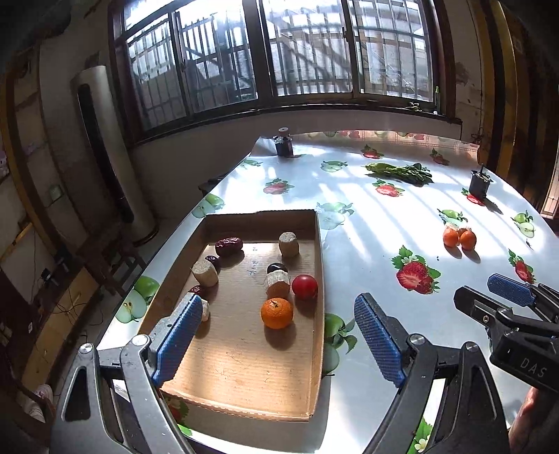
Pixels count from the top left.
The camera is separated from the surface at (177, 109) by 144 centimeters.
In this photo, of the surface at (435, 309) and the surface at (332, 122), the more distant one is the surface at (332, 122).
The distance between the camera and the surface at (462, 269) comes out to 24 centimeters.
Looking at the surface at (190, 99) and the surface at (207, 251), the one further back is the surface at (190, 99).
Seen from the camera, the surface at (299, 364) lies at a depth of 19 centimeters.
